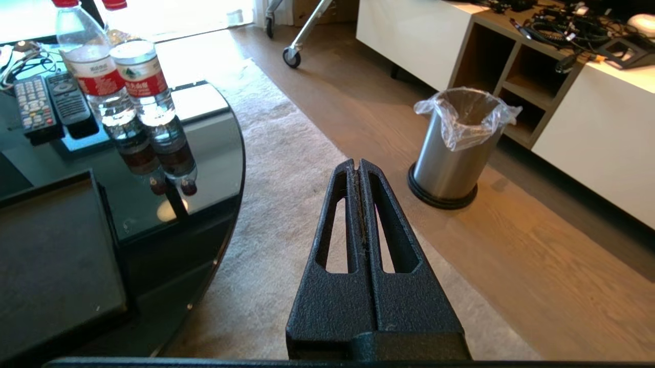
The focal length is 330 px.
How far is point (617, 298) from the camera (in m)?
0.866
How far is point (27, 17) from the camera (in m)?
1.482
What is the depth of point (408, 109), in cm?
142.4
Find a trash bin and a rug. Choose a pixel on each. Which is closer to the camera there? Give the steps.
Trash bin: at (472, 114), depth ≈ 98.4 cm
Rug: at (233, 330), depth ≈ 77.7 cm
Depths: 77.7 < 98.4
Closer: rug
